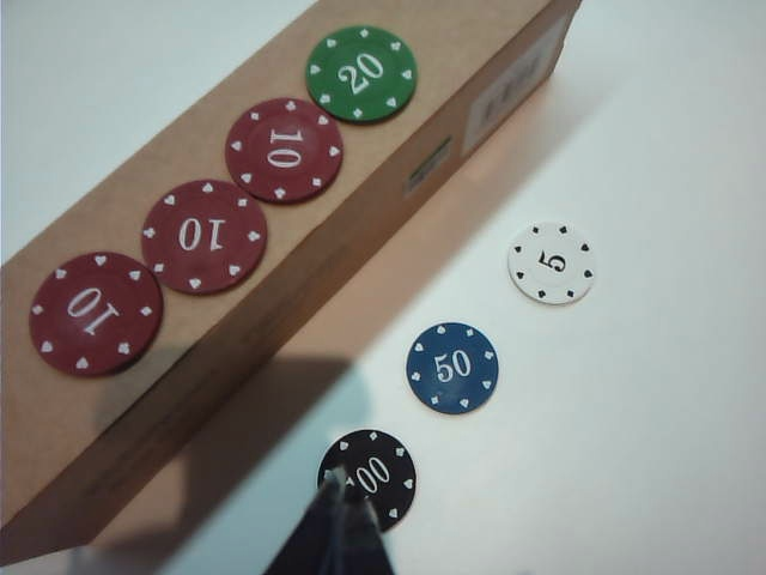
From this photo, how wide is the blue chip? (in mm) about 39 millimetres
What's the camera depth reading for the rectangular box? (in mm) about 193 millimetres
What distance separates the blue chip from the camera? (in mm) about 227 millimetres
